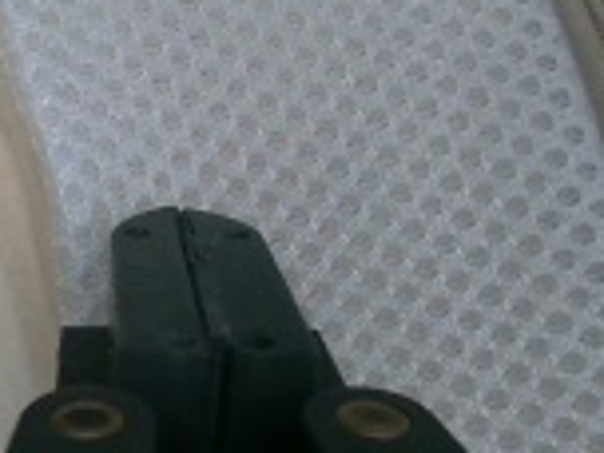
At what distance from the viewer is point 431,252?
4.68 inches

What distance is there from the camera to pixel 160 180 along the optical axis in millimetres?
111

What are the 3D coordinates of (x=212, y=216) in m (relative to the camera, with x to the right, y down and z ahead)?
(-0.011, -0.001, 0.102)

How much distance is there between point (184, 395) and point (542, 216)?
0.067 meters

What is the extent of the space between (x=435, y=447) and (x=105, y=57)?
7.3cm

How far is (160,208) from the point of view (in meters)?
0.104

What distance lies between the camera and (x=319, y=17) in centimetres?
12.3

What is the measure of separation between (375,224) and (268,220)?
16 millimetres

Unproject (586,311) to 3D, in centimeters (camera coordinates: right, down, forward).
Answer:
(3.5, 1.1, 12.1)

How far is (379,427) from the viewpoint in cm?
6.7

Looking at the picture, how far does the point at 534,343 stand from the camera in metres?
0.119

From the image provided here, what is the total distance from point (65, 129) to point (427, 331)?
0.054m

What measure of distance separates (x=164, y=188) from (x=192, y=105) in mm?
14

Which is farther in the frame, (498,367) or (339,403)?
(498,367)

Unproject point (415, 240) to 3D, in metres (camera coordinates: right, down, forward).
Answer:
(0.014, 0.002, 0.119)

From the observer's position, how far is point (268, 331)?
7.5 centimetres

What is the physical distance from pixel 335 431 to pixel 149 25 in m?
0.071

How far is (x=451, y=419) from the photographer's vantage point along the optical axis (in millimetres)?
115

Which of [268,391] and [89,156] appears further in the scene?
[89,156]

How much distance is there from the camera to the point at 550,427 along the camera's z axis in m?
0.117

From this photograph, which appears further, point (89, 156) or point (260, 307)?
point (89, 156)
